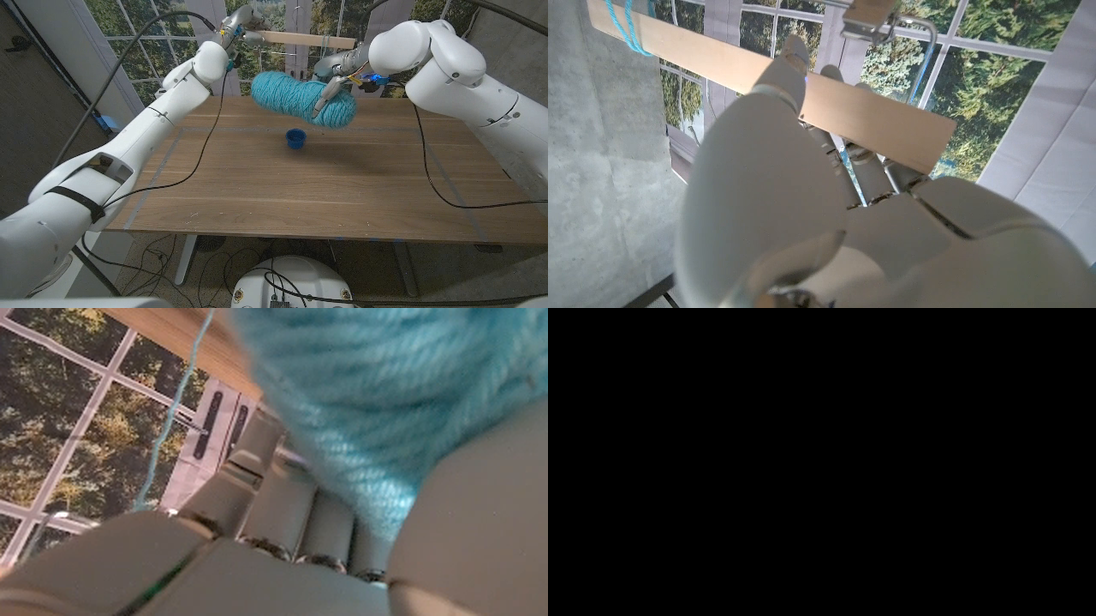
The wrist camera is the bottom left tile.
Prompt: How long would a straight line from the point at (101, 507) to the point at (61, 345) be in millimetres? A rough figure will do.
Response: 207mm

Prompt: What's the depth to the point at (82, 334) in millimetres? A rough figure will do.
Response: 580mm

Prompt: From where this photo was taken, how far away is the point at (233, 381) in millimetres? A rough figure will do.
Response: 652mm

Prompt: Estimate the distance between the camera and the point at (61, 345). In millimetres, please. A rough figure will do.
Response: 563mm

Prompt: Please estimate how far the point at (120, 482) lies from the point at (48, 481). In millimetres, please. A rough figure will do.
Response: 71mm

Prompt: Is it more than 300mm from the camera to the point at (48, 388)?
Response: yep

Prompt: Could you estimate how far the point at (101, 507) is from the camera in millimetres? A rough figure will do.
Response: 519mm

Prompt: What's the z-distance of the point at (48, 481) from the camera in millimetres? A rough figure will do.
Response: 505mm

